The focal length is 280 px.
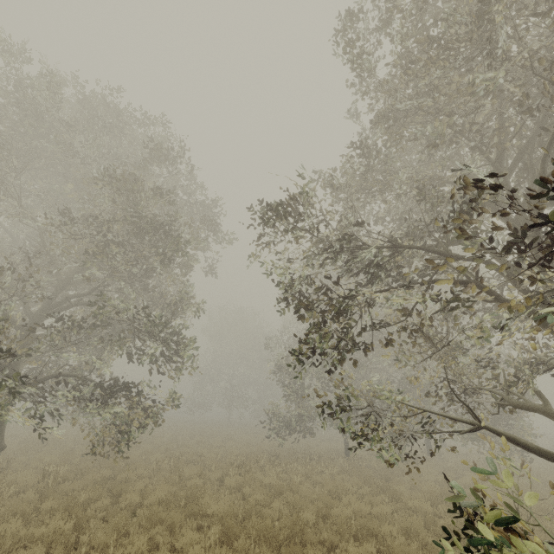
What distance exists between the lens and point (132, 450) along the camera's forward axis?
1544 cm

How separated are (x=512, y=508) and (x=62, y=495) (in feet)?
38.3

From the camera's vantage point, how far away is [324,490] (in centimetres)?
1034

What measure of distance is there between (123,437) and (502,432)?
10.9 meters

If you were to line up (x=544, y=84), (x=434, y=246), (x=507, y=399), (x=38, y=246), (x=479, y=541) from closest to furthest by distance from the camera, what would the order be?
(x=479, y=541) < (x=544, y=84) < (x=507, y=399) < (x=434, y=246) < (x=38, y=246)

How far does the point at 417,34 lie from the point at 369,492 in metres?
14.0

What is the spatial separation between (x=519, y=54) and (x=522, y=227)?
10.3 ft

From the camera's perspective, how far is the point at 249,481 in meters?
10.3

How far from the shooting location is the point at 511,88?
4.30m

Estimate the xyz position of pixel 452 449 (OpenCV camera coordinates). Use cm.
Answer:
(325, 320, 513)

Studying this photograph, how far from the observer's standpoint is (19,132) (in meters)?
10.6

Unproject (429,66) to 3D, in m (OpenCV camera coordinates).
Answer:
(2.61, -3.60, 4.73)

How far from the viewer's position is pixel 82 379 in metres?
8.91

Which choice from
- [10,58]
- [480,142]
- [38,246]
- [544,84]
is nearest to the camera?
[544,84]

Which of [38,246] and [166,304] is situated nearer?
[166,304]

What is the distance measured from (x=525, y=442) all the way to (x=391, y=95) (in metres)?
6.68

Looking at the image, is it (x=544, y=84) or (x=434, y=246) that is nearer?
(x=544, y=84)

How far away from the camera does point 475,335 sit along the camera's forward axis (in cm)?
428

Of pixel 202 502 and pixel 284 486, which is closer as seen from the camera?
pixel 202 502
